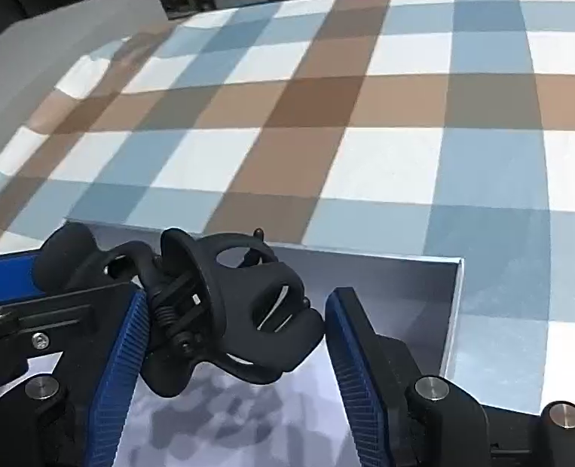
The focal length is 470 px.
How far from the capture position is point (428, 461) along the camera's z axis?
0.225 feet

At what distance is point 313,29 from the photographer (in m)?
0.407

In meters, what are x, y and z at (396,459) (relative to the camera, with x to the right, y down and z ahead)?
(0.019, 0.038, 0.070)

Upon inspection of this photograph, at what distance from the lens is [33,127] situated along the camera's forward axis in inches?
17.25

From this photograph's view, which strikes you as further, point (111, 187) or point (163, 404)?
point (111, 187)

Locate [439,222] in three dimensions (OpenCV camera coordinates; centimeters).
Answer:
(7.7, -0.4, 22.7)

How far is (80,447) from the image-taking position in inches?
2.61

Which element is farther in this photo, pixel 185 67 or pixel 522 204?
pixel 185 67

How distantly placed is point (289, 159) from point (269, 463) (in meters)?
0.186

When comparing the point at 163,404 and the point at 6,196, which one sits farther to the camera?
the point at 6,196

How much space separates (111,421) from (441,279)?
0.346 ft

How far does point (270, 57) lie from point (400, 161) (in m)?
0.191

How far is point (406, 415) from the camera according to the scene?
0.258ft

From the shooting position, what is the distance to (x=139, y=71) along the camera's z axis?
458mm

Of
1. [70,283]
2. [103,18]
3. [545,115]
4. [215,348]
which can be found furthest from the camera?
[103,18]

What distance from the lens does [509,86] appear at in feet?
0.906

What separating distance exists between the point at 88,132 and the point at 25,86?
0.410 feet

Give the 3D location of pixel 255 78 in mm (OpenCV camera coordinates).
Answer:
(-26, -130, 375)

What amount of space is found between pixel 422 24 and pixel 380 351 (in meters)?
0.346

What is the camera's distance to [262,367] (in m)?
0.107

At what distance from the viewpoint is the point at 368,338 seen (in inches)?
3.91

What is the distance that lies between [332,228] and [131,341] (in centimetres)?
15.9

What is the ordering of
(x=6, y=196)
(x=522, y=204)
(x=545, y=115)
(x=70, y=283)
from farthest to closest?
1. (x=6, y=196)
2. (x=545, y=115)
3. (x=522, y=204)
4. (x=70, y=283)
